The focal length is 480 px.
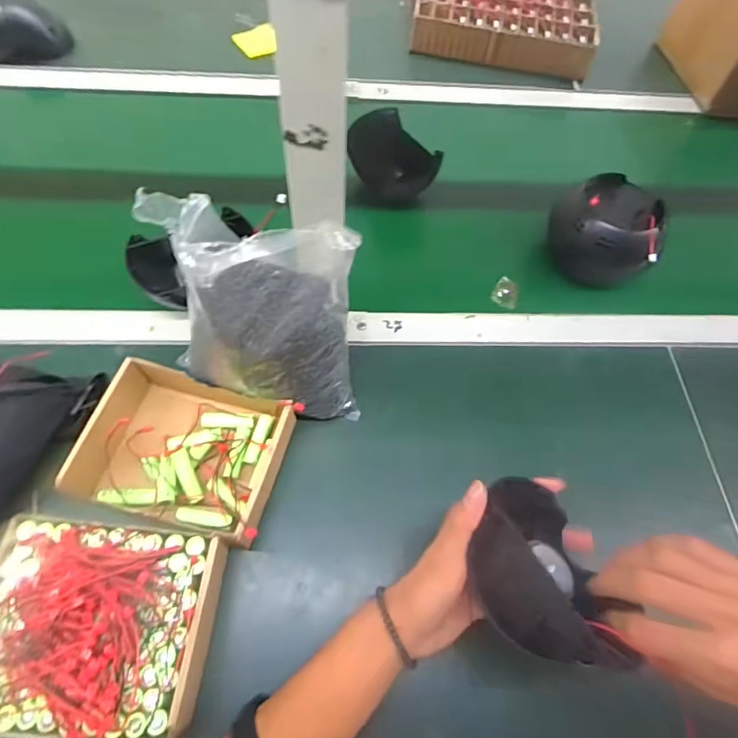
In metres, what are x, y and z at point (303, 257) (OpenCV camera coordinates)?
(-0.048, -0.082, 0.354)

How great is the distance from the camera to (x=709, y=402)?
71.2cm

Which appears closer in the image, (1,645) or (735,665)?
(735,665)

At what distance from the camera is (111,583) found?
34.9cm

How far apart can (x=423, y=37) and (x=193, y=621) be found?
0.88 meters

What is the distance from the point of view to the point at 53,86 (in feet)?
2.51

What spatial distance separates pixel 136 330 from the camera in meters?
0.52

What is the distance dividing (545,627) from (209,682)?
26.5 centimetres

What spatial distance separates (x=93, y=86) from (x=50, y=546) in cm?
75.5

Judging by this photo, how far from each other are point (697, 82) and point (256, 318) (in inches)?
34.86

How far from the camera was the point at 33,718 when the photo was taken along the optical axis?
0.33 metres

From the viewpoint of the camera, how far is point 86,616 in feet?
1.12

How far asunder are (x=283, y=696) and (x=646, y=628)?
0.24 m

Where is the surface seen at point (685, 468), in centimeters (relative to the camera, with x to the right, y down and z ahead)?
(37.0, 11.7, 56.3)

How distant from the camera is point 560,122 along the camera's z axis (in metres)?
0.87

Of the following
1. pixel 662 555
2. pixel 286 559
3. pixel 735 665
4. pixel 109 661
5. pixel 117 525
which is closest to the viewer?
pixel 735 665

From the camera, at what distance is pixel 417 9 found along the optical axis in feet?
2.59

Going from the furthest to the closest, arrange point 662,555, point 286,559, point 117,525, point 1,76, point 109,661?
point 1,76 > point 286,559 > point 117,525 > point 109,661 > point 662,555

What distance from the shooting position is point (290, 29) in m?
0.26

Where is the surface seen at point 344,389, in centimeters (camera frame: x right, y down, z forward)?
(-2.4, 2.1, 47.9)

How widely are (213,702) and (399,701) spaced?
0.481ft

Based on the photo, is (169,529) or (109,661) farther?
(169,529)

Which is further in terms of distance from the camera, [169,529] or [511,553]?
[169,529]
